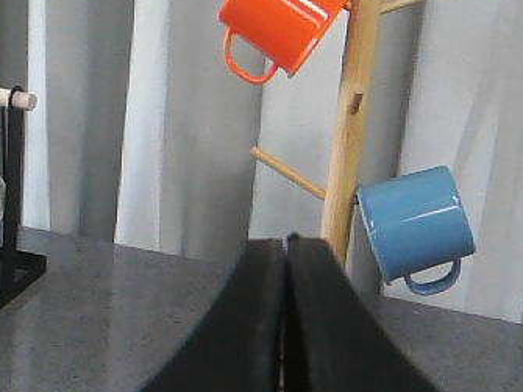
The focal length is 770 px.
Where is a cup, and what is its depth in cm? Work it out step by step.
Position in the image: (417, 227)
Endpoints: (401, 177), (438, 293)
Size in pixels = sqrt((438 - 401)**2 + (293 - 177)**2) = 122 px
True size ~ 9.2 cm
Depth = focal length * true size / size in pixels = 770 * 9.2 / 122 = 58.1 cm
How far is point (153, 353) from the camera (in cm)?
58.5
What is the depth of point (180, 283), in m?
0.700
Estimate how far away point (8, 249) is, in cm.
65.1
